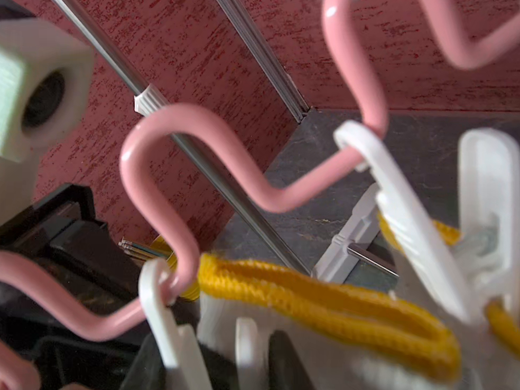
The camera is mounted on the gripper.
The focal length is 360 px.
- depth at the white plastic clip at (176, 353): 81 mm.
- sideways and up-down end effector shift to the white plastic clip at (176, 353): 10 mm left, 14 mm up.
